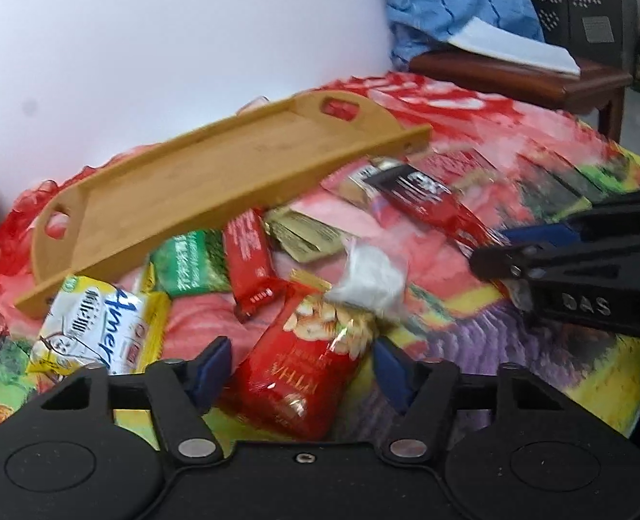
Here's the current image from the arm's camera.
Operator: Let me know the depth of the point at column 494, row 92.
Robot: 533 millimeters
Operator: How much distance separates the camera from the point at column 379, row 433?
Robot: 143 millimeters
Operator: I want the one farther from the camera, the point at column 404, row 29 or the point at column 485, row 349.
Robot: the point at column 404, row 29
Operator: Please tell me the depth of the point at column 151, row 118 as seen from the camera.
Robot: 608 millimeters
Operator: What is the distance between the point at column 137, row 476 and the point at column 583, row 162, measured point to point?
Robot: 409 millimeters
